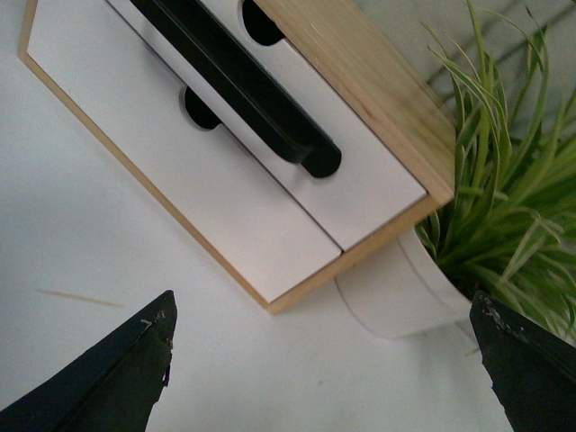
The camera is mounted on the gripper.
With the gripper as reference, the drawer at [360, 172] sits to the right.
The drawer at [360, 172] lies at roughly twenty-five centimetres from the camera.
